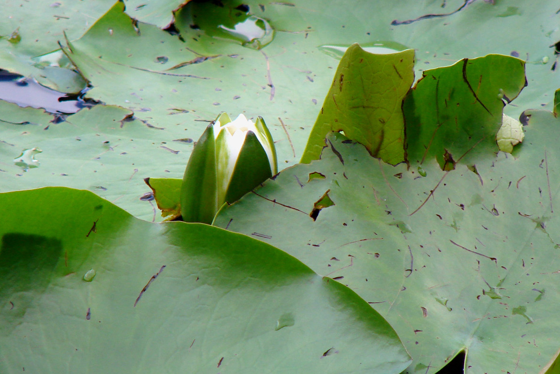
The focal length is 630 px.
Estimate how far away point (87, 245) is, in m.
0.280
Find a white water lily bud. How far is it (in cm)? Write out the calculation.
Position in the image: (225, 166)
Opposite edges: (183, 219), (263, 120)
Apparent size = √((263 − 183)² + (219 − 120)²) = 127 px
Actual size ≈ 6.4 cm
Distance from the camera = focal length × actual size / apparent size = 630 × 6.4 / 127 = 31.7 cm
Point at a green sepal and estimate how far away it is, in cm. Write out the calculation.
Position in the image: (201, 181)
Opposite edges: (196, 221), (210, 124)
Apparent size = √((210 − 196)² + (221 − 124)²) = 98 px
Actual size ≈ 5.0 cm
Distance from the camera = focal length × actual size / apparent size = 630 × 5.0 / 98 = 32.1 cm
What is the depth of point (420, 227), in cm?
31.1
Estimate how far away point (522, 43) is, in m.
0.445
